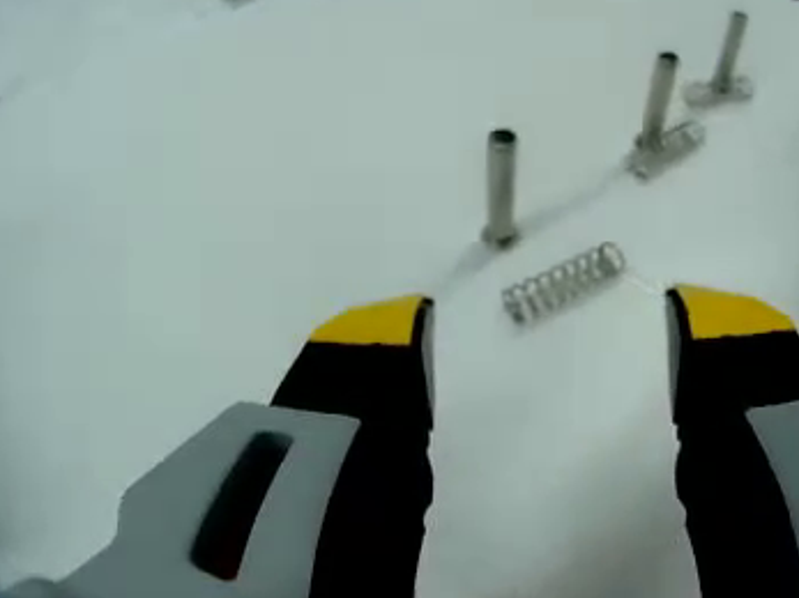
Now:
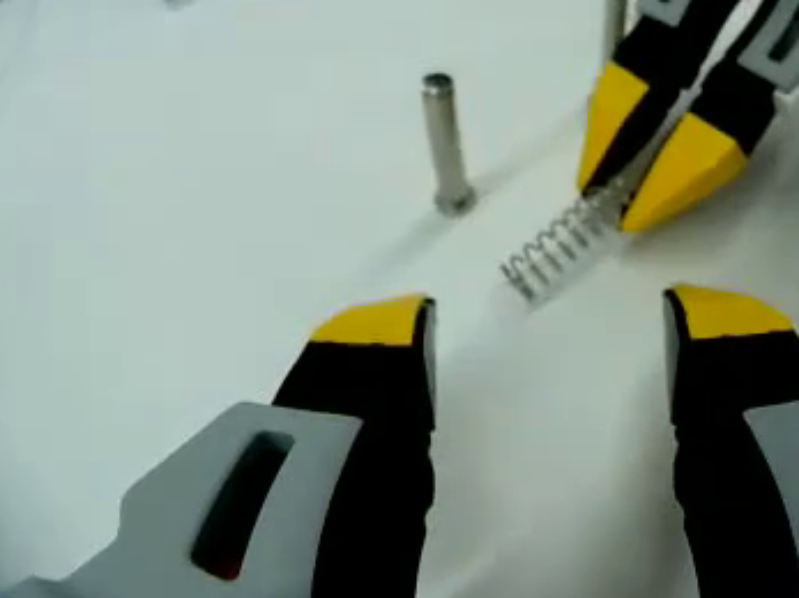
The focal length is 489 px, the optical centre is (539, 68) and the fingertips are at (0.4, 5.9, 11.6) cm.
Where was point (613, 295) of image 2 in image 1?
[631, 315]
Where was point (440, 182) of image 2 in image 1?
[490, 221]
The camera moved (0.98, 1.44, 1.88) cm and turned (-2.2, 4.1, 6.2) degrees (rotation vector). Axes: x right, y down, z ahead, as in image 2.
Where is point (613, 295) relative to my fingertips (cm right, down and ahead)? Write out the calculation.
Match in image 1: (631, 315)
Lens distortion: too large to triangulate
Depth by eye ≈ 15.0 cm
Right of the camera ≈ 2.5 cm
Down from the camera ≈ 7.6 cm
Offset = (right, down, depth) - fingertips = (2.5, 7.6, 15.0) - (0.4, 5.9, 11.6) = (2.1, 1.7, 3.4) cm
Between the fingers? no
